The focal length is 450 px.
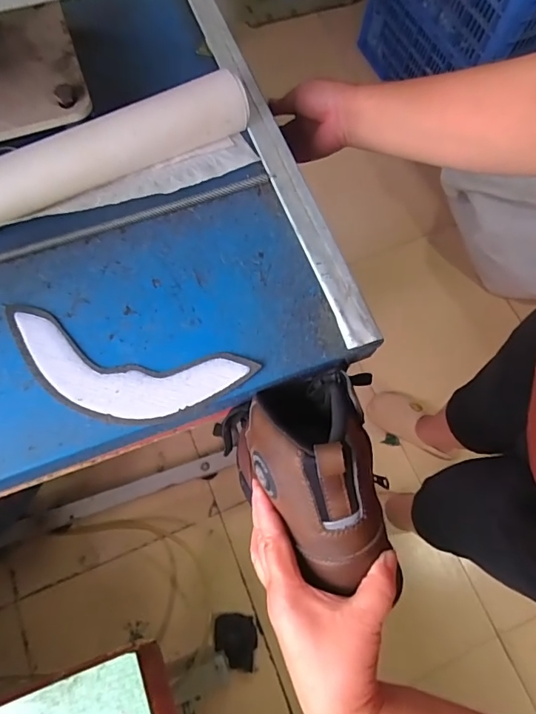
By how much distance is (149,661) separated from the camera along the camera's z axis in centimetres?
43.5

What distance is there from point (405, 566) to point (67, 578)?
890 millimetres

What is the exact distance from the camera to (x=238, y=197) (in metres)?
0.41

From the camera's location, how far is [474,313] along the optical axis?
138.8 cm

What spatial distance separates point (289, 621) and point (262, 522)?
0.07m

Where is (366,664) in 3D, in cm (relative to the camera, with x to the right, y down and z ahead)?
(6.1, 19.1, 30.1)

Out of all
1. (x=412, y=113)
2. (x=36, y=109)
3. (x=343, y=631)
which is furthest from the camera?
(x=412, y=113)

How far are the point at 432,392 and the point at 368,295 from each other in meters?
0.35

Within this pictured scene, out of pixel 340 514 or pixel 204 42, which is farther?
pixel 204 42

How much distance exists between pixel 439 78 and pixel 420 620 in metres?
1.30

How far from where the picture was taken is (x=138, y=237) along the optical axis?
38.6cm

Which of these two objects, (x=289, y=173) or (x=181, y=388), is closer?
(x=181, y=388)

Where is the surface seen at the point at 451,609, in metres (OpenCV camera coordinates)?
(0.483, 0.662, 1.268)

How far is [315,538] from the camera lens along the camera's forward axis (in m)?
0.33

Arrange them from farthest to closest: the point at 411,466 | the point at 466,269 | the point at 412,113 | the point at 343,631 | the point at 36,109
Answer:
the point at 466,269 → the point at 411,466 → the point at 412,113 → the point at 36,109 → the point at 343,631

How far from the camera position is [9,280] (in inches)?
14.58

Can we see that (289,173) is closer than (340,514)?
No

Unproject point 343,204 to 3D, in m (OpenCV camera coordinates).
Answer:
(0.233, -0.489, 1.403)

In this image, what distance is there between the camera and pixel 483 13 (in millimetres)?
1139

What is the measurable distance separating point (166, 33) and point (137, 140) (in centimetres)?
15.5

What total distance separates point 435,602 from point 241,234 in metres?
1.26

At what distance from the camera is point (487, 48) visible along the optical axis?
118.9 cm

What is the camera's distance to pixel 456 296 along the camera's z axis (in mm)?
1399
